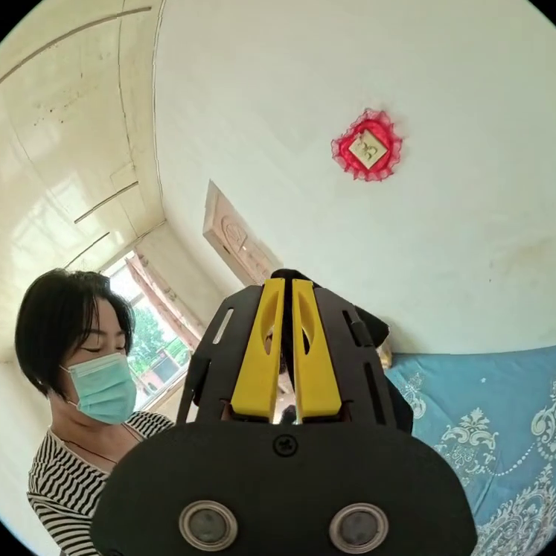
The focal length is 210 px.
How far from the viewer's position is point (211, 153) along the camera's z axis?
3.114ft

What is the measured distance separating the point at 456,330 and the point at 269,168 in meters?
0.936

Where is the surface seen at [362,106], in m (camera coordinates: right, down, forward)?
(0.204, -0.433, 0.395)

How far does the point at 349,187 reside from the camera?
58.6 centimetres

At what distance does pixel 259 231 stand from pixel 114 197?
4.914ft

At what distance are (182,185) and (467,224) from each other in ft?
5.680

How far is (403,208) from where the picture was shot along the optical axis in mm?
499

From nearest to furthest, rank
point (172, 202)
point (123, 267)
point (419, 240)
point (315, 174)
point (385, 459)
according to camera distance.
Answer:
1. point (385, 459)
2. point (419, 240)
3. point (315, 174)
4. point (172, 202)
5. point (123, 267)

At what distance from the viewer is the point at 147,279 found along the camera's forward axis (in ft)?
7.528

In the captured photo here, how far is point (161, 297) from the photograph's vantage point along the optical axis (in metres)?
2.312

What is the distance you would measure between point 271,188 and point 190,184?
853 millimetres

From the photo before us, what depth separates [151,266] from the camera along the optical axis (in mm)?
2347

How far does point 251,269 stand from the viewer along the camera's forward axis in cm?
168.0

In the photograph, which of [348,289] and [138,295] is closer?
[348,289]

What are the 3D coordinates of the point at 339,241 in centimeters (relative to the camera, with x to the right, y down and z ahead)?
(22.8, -13.8, 75.8)

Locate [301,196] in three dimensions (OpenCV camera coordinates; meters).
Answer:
(0.085, -0.308, 0.749)

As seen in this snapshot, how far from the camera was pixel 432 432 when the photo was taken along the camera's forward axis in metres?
0.445

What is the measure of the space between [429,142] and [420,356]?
82.4 centimetres

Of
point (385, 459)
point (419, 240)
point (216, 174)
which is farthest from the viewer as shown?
point (216, 174)

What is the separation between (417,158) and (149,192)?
2.254m

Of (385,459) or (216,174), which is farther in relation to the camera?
(216,174)

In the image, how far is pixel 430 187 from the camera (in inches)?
16.14

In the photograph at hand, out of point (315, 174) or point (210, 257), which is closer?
point (315, 174)
